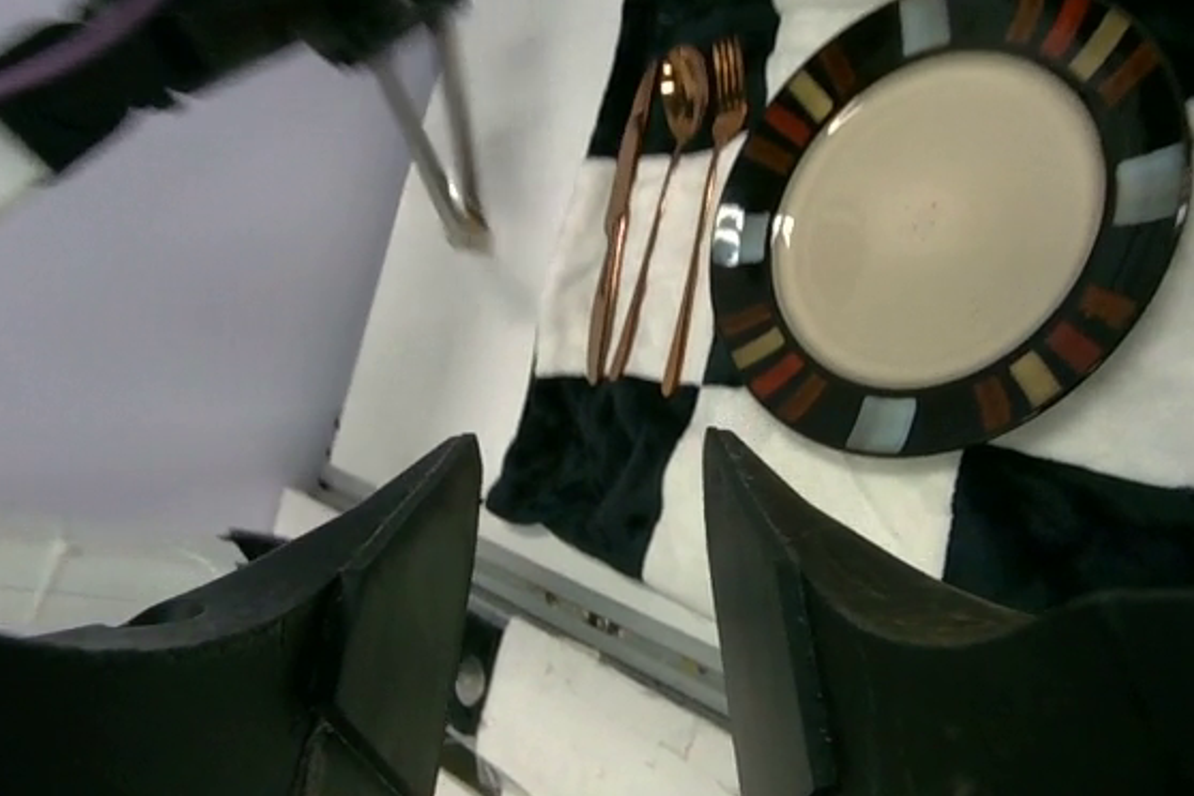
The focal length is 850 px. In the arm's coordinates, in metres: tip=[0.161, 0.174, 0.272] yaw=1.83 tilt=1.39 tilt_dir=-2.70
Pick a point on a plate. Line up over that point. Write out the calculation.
Plate: pixel (951, 215)
Spot straight below the gripper: (1089, 593)
Offset right in the picture ≈ -0.017 m
Offset up in the picture ≈ 0.164 m
Picture right, in the arm's axes = (cos(yaw), sin(yaw)) = (cos(1.83), sin(1.83)) = (-0.256, 0.967)
Picture up, in the arm's axes = (-sin(yaw), cos(yaw)) = (-0.967, -0.256)
Move = offset right × picture right + offset up × picture up = -0.017 × (-0.256, 0.967) + 0.164 × (-0.967, -0.256) = (-0.154, -0.058) m
Goal = tip + move = (0.161, 0.174) + (-0.154, -0.058) = (0.007, 0.116) m
Length of the move = √((-0.154)² + (-0.058)²) = 0.165 m
Lined up before the move (within 0.02 m)? 0.165 ≥ 0.02, so no
